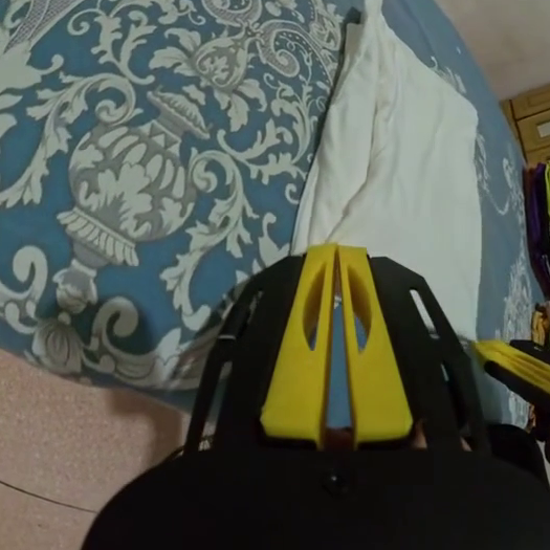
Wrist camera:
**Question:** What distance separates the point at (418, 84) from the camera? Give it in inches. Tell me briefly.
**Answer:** Looks like 18.5 in.

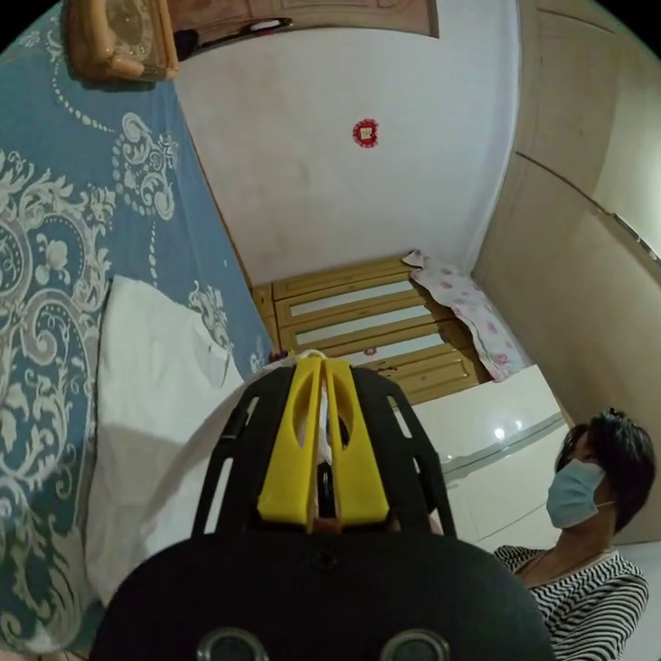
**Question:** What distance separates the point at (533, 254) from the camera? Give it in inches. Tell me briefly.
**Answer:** Looks like 122.0 in.

